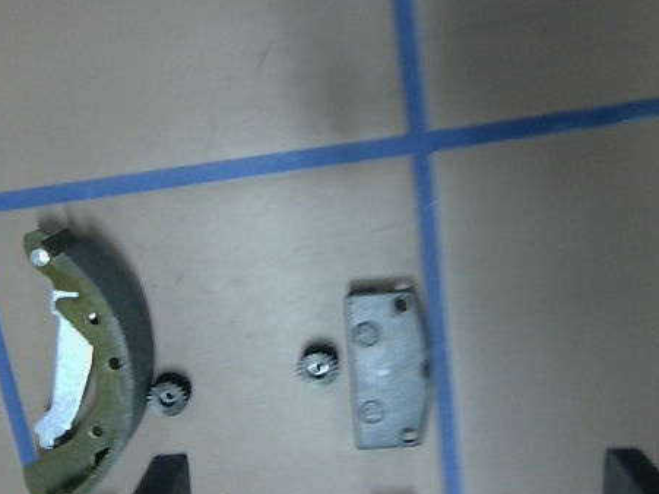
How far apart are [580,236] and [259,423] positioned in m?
0.200

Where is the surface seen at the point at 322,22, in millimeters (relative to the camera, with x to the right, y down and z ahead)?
(-3, -107, 319)

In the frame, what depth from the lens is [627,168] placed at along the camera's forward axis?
0.329 metres

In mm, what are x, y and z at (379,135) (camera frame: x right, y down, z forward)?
(25, -55, 333)

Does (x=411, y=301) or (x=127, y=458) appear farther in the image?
(x=127, y=458)

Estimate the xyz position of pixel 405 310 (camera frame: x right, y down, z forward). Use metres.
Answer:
(0.039, 0.033, 0.349)

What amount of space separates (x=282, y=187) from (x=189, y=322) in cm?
9.1

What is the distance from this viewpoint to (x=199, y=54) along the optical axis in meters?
0.328

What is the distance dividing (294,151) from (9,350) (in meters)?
0.196

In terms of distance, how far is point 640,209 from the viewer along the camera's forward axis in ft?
1.096

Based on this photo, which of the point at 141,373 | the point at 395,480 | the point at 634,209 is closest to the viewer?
the point at 634,209

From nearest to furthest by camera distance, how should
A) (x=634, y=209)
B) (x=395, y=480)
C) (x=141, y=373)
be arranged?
(x=634, y=209) < (x=141, y=373) < (x=395, y=480)

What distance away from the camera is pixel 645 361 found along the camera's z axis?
357mm

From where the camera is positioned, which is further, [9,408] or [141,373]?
[9,408]

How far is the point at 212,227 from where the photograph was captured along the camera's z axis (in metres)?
0.352

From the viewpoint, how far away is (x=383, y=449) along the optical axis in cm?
38.2

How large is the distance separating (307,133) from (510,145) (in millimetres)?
100

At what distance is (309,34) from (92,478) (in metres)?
0.258

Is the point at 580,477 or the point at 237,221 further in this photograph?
the point at 580,477

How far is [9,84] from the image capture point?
0.338 meters

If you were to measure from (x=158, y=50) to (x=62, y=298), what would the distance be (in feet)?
0.450

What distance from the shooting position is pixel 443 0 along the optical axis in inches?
12.30

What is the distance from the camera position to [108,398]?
365mm
